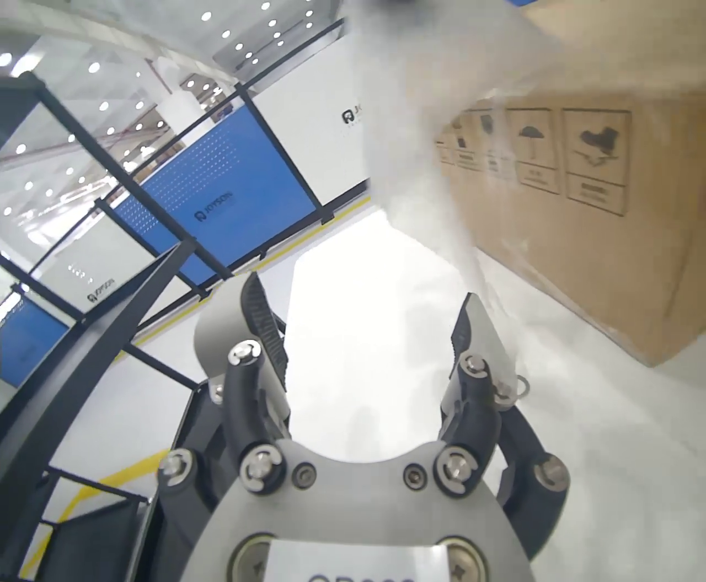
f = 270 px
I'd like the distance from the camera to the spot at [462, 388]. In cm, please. Around 8.1 centimetres.
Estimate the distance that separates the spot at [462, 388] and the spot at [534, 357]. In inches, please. Straight line: 6.0 inches.
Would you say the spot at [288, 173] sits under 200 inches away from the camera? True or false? True
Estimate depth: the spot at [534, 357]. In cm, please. It's about 19.5 centimetres away.
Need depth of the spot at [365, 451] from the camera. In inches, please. 8.1 inches, roughly.
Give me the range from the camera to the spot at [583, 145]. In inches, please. 4.4 inches or so.
